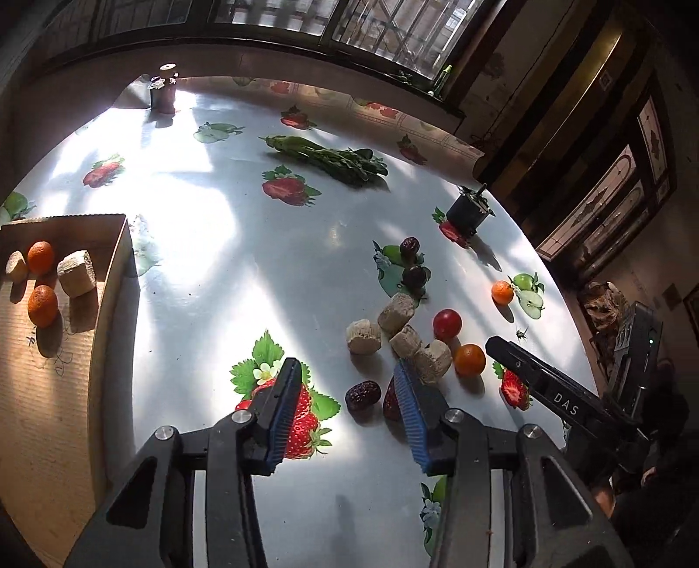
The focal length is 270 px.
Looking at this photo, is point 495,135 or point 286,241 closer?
point 286,241

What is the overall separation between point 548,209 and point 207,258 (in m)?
1.712

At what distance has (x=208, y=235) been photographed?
0.741 ft

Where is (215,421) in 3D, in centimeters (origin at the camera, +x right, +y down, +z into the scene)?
(-8.7, 8.4, 14.7)

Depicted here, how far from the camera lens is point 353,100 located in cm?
47.2

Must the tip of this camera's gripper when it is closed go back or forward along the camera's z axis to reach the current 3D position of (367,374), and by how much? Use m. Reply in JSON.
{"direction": "forward", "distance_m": 0.079}

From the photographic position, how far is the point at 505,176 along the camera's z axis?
1.128 meters

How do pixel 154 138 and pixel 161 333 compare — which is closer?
pixel 161 333

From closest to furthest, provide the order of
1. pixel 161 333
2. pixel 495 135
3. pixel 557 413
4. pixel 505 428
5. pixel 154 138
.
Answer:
pixel 557 413, pixel 161 333, pixel 505 428, pixel 154 138, pixel 495 135

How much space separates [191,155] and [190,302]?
23.7 centimetres

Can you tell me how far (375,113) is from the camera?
1.628 feet

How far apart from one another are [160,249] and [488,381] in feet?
1.156

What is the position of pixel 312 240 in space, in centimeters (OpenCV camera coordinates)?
(-3.7, -5.6, 27.2)

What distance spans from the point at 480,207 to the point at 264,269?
0.356 meters

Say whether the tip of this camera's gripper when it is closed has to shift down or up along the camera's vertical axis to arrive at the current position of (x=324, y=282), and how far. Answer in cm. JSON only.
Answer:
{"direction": "up", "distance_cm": 4.6}

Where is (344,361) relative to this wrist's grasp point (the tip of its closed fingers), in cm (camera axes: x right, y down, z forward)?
(-0.3, 1.9, 7.8)

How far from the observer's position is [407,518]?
14.7 cm

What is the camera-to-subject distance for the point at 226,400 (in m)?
0.158

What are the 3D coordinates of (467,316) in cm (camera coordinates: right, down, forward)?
(14.2, 2.7, 29.7)

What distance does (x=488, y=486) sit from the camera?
0.047 m

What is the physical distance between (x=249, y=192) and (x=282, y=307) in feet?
0.508

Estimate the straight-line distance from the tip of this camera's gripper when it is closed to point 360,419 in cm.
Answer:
8.1

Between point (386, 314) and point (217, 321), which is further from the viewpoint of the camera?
point (386, 314)

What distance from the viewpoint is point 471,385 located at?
24.2 cm

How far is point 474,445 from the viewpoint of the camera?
0.062 metres

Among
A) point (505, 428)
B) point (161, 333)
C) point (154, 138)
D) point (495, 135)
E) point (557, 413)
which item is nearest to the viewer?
point (557, 413)

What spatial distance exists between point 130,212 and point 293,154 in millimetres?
244
